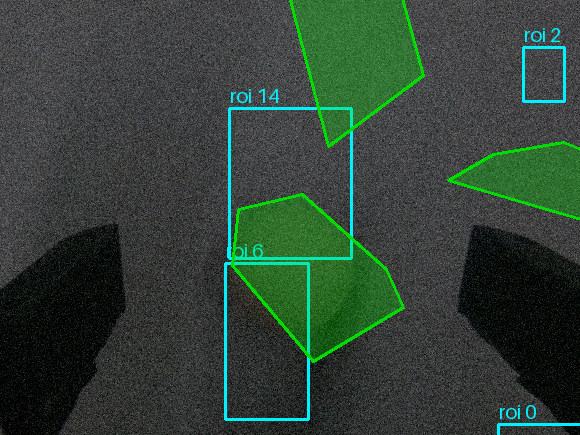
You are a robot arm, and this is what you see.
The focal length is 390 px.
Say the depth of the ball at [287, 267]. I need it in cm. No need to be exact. Measured from the camera, the ball at [287, 267] is 10 cm away.
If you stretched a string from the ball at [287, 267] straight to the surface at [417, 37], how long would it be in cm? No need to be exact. Taking depth into account, the ball at [287, 267] and the surface at [417, 37] are 10 cm apart.
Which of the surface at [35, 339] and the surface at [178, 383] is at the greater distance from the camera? Between the surface at [35, 339] and the surface at [178, 383], the object deeper in the scene is the surface at [178, 383].
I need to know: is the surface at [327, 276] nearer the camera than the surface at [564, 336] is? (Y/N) N
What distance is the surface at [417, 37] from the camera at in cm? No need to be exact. Looking through the camera, the surface at [417, 37] is about 15 cm away.
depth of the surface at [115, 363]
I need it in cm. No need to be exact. In this image, the depth of the surface at [115, 363] is roughly 14 cm.
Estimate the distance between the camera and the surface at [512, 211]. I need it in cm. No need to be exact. The estimated depth of the surface at [512, 211] from the camera is 14 cm.
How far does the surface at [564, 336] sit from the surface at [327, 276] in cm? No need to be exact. The vector from the surface at [327, 276] to the surface at [564, 336] has a length of 5 cm.
